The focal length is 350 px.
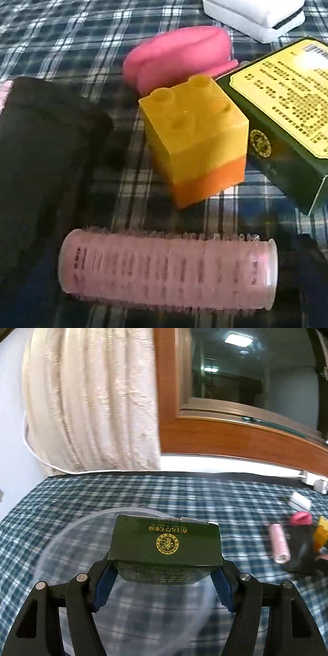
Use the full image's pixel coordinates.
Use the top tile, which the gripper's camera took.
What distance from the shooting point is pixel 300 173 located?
12.3 centimetres

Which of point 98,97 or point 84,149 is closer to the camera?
point 84,149

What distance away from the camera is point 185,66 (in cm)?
16.4

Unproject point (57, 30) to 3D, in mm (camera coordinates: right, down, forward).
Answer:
(-86, -105, 255)

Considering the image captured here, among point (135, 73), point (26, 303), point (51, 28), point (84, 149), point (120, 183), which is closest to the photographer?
point (26, 303)

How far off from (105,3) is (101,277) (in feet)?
0.789

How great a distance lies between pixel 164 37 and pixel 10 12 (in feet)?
0.664

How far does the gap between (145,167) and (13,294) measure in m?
0.094

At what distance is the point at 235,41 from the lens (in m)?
0.215

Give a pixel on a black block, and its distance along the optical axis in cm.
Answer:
(30, 166), 12.3 cm

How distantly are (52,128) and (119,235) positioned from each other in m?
0.046

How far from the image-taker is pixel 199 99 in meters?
0.127

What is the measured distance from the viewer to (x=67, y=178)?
0.417 feet

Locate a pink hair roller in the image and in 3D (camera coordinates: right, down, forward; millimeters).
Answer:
[170,275], at (2, 34, 104)

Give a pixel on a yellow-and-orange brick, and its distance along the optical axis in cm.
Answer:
(194, 133), 12.0 cm

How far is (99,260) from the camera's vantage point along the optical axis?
0.355 feet

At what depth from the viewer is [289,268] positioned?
12.3cm

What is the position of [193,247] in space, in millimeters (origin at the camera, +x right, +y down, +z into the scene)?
(9, 26, 108)

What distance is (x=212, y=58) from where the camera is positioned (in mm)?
166

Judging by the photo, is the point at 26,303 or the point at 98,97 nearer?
the point at 26,303
